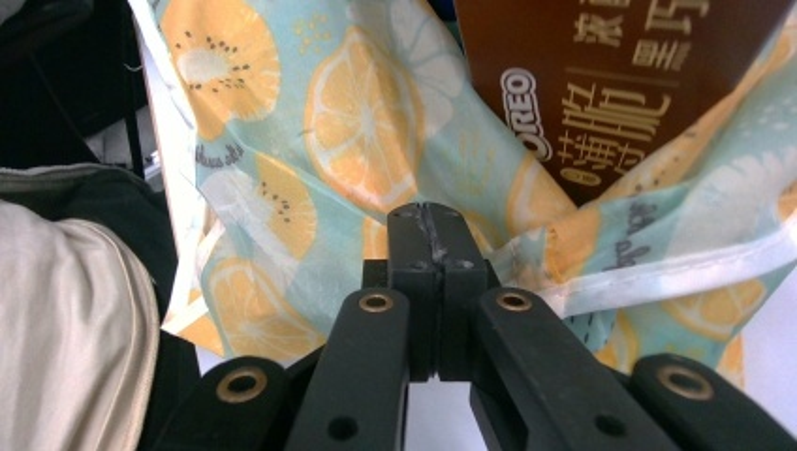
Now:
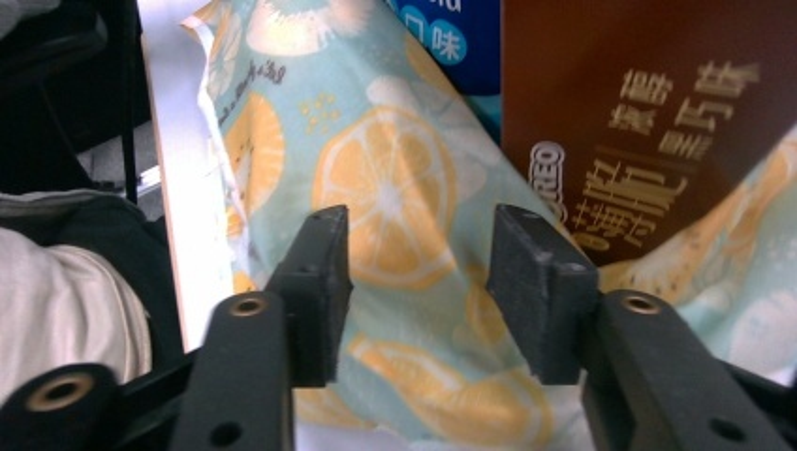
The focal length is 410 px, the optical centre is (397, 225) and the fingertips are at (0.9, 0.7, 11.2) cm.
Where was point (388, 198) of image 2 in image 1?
[367, 119]
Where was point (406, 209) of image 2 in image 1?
[378, 130]
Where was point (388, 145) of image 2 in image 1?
[366, 66]
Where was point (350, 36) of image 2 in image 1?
out of view
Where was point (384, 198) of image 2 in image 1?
[365, 120]
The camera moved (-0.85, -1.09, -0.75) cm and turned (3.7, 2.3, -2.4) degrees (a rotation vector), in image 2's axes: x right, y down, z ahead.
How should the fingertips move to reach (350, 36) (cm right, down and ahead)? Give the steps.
Match in image 1: out of view, so can't triangulate
Depth by eye: about 13.8 cm
Right of the camera = (x - centre x) * depth / focal length = (350 - 397) * 13.8 / 410 = -1.6 cm
Down from the camera = (y - centre y) * depth / focal length = (36 - 225) * 13.8 / 410 = -6.4 cm
Offset = (right, down, depth) - fingertips = (-1.6, -6.4, 13.8) - (0.9, 0.7, 11.2) = (-2.5, -7.1, 2.6) cm
Between the fingers? no
